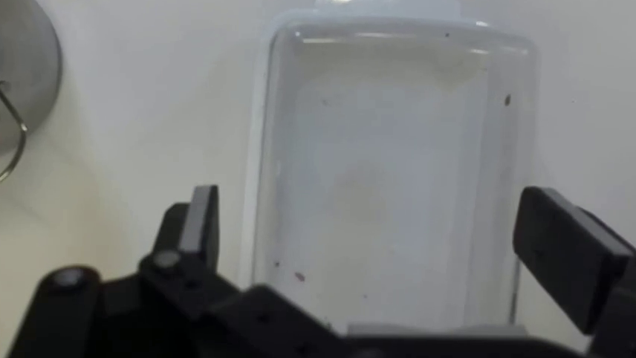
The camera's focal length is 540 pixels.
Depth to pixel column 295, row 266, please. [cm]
24.2 cm
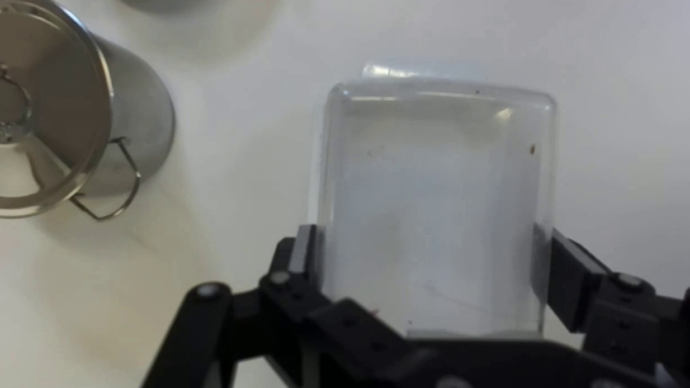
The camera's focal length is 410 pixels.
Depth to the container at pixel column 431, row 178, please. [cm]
21.1 cm
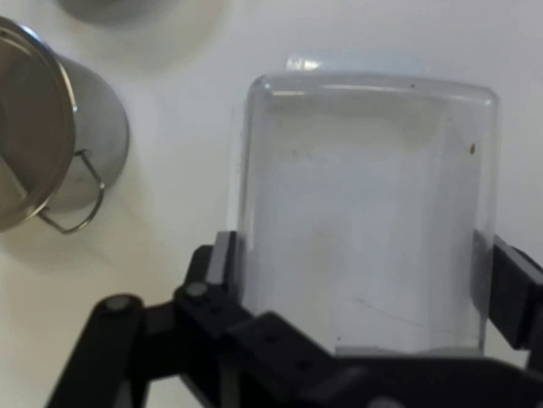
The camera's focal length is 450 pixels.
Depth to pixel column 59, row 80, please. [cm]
19.6 cm
